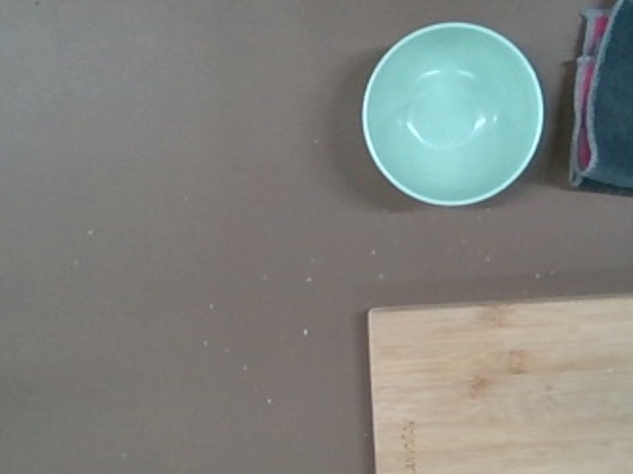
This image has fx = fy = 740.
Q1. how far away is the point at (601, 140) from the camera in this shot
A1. 0.509 meters

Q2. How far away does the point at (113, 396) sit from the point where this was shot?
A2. 0.586 meters

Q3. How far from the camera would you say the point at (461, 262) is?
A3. 0.556 meters

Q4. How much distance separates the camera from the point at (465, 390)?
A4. 0.557 meters

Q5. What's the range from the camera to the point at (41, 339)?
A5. 0.583 meters

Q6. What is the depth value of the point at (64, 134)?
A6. 0.558 meters

